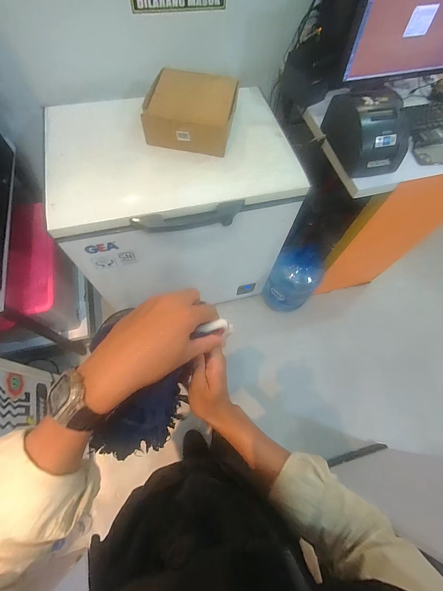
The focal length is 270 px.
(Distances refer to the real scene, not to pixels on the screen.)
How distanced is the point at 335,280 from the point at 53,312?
168.1 centimetres

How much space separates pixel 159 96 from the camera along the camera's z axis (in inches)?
33.22

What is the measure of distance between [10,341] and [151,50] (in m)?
1.34

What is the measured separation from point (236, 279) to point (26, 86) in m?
1.16

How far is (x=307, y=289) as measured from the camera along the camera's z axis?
4.795 ft

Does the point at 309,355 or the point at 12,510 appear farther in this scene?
the point at 309,355

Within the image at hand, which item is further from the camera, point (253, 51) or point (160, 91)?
point (253, 51)

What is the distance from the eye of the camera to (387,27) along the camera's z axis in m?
0.90

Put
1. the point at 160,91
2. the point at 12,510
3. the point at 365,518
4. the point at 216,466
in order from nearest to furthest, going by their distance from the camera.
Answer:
the point at 12,510, the point at 365,518, the point at 216,466, the point at 160,91

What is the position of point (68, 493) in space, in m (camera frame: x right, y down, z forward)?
(-0.142, 0.184, 0.249)

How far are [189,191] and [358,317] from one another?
4.131ft

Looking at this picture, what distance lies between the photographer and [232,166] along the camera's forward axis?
873 mm

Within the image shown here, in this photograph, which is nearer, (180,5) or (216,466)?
(216,466)

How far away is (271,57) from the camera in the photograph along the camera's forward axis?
3.535ft

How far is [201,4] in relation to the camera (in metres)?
0.88

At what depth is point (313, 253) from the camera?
1.30 m

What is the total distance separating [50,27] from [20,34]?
0.10 metres

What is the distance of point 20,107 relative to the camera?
1016 mm

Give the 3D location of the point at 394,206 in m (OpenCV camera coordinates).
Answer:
(0.979, -0.505, 1.518)

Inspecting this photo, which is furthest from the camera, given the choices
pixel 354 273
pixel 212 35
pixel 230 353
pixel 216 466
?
pixel 354 273

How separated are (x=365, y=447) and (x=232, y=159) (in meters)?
1.45

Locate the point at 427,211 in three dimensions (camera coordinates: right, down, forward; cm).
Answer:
(106.3, -43.2, 138.6)

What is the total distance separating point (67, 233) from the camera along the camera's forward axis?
777 millimetres
